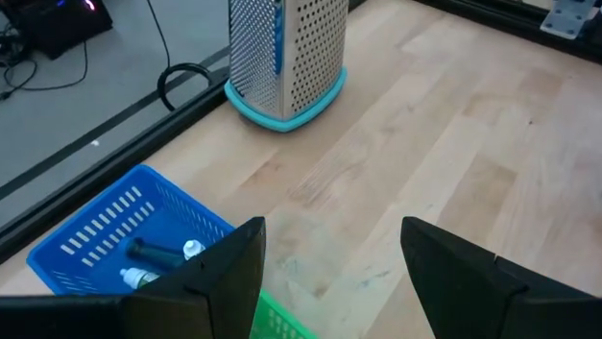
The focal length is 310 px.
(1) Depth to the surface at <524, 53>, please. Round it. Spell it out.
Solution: Forty-eight centimetres.
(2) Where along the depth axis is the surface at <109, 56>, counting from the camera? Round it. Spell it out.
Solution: One hundred ninety-three centimetres.
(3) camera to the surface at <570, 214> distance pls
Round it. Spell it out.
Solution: Thirty-two centimetres.
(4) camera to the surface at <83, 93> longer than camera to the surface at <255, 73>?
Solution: Yep.
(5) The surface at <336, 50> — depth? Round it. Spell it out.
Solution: Thirty-six centimetres.
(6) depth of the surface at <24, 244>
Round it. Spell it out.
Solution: Thirty centimetres.
